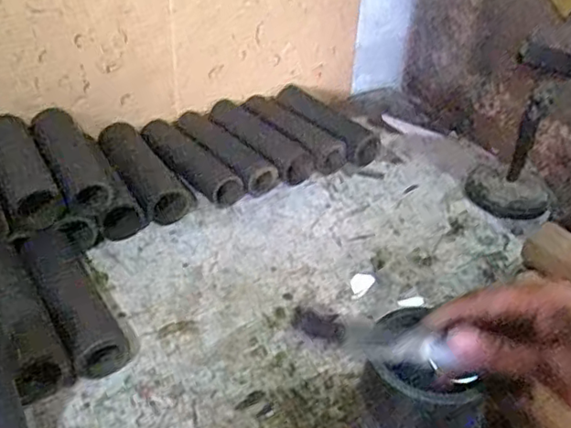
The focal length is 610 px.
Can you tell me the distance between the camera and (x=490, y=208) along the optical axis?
0.826 metres

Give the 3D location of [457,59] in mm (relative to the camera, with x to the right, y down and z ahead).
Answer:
(263, -237, 946)

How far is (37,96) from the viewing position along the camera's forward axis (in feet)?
2.512

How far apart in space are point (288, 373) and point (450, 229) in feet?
1.013

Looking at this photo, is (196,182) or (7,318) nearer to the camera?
(7,318)

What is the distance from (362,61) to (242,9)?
0.860ft

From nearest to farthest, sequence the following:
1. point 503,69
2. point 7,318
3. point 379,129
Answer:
point 7,318, point 503,69, point 379,129

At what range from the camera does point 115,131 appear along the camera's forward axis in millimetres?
837

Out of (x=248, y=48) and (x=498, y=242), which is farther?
(x=248, y=48)

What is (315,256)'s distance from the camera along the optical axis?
73.6 cm

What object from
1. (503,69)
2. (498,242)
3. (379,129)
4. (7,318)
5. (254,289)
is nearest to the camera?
(7,318)

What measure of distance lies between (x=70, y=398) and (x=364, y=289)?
326 millimetres

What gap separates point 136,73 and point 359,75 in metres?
0.391

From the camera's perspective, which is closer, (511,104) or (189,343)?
(189,343)

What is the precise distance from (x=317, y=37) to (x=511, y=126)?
0.316 meters

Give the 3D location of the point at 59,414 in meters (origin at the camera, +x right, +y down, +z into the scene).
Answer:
(-0.203, 0.180, 0.549)

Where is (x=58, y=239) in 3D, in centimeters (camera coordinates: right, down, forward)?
(-24.1, 2.7, 64.8)

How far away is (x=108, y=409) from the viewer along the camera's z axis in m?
0.556

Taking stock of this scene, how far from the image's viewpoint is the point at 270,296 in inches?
26.79

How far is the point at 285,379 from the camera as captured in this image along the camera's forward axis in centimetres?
59.5

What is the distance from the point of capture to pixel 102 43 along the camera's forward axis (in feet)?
2.545

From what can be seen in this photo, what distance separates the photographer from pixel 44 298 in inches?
23.63

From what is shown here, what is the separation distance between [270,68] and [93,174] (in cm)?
32.5
